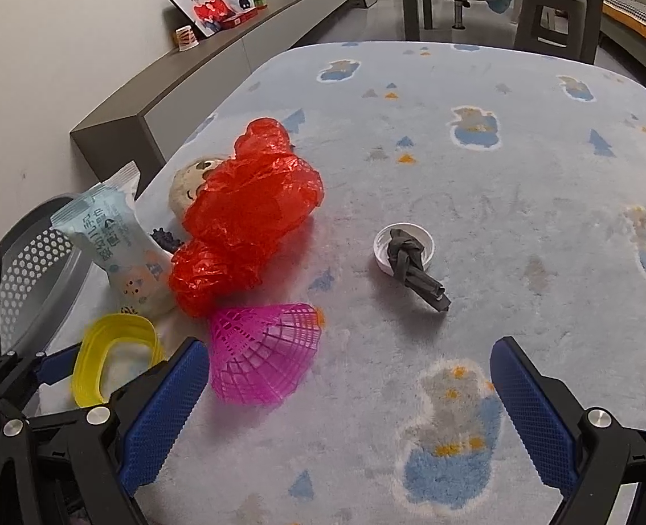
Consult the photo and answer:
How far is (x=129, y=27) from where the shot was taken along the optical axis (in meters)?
0.835

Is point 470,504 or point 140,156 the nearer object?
point 470,504

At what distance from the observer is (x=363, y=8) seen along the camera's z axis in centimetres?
249.3

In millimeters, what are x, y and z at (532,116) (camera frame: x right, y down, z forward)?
(235, -166, 321)

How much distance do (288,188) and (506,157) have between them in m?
0.216

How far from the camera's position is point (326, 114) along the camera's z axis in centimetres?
37.5

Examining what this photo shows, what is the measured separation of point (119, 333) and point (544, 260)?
30.1 centimetres

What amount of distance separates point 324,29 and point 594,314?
8.331 feet

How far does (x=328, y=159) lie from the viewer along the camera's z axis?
0.321m

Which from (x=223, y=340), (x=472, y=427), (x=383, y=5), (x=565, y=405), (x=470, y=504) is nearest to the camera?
(x=565, y=405)

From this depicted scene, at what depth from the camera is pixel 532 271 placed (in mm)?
209

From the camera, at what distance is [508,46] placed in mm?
1662

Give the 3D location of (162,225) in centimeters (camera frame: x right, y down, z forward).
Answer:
(-15.2, -3.4, 30.6)

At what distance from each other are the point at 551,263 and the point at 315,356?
0.173m

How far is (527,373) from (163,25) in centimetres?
142.5

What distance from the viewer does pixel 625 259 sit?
0.194 meters

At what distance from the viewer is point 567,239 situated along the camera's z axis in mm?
217

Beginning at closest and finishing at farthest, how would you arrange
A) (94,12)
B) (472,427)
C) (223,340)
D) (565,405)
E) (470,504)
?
1. (565,405)
2. (470,504)
3. (472,427)
4. (223,340)
5. (94,12)

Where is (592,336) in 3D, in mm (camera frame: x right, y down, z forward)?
(169, 49, 170)

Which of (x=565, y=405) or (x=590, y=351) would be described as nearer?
(x=565, y=405)

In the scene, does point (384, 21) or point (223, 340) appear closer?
point (223, 340)

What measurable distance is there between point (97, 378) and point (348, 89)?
41.5cm

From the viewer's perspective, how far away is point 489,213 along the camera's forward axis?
247mm
